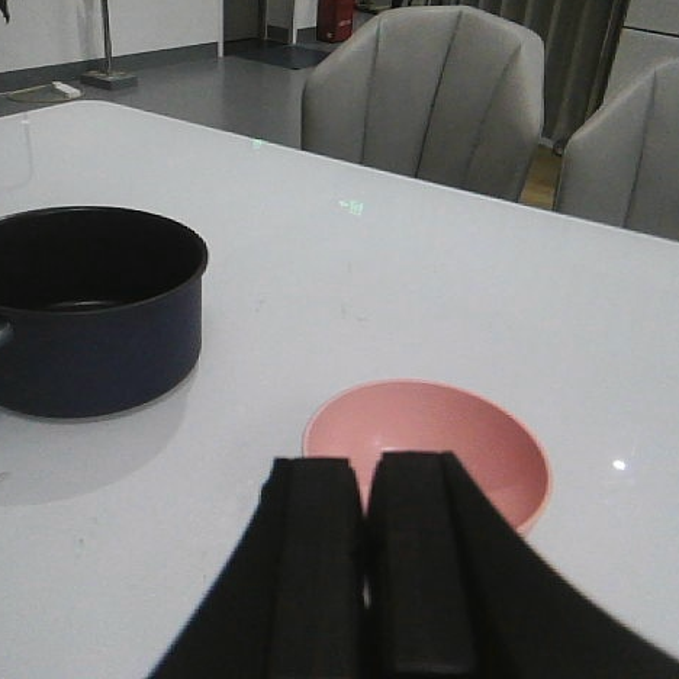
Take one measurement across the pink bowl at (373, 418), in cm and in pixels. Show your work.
True size ≈ 13.5 cm
Edge pixels: (308, 425), (549, 470)
Size in pixels = √((549 − 308)² + (470 − 425)²) = 245 px
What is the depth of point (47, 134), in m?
0.980
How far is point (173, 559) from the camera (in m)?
0.381
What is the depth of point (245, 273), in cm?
68.1
